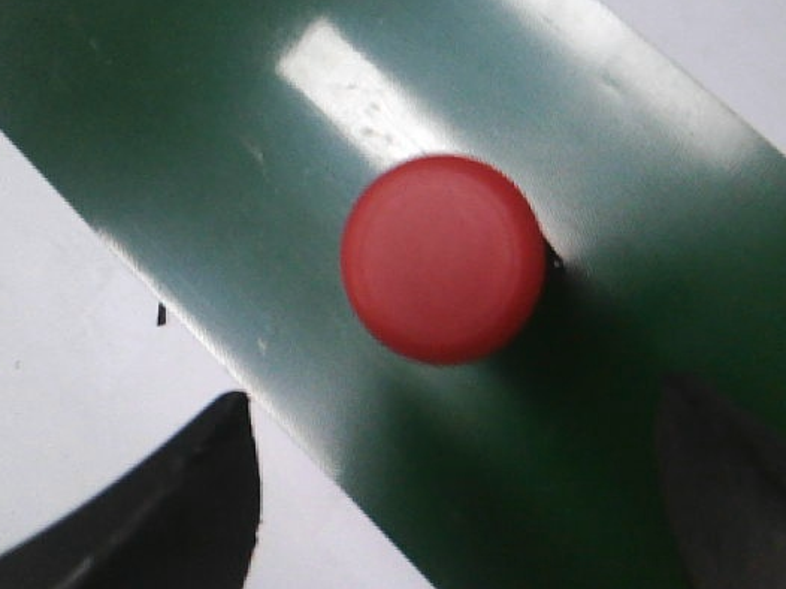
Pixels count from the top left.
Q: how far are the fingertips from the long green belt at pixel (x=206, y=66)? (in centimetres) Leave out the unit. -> 15.3
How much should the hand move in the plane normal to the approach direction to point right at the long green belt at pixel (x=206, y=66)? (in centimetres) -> left 7.6 / up 4.2
